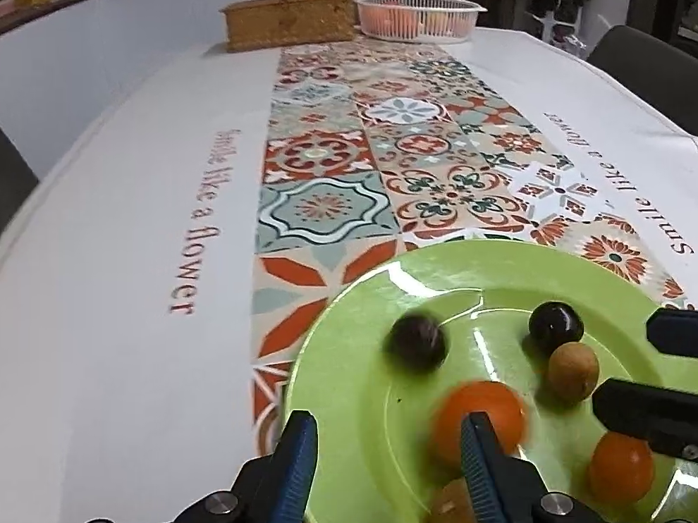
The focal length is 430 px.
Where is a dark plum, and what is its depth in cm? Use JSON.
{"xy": [415, 343], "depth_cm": 20.1}
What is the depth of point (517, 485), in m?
0.09
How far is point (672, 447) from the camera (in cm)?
9.7
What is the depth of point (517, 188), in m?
0.34
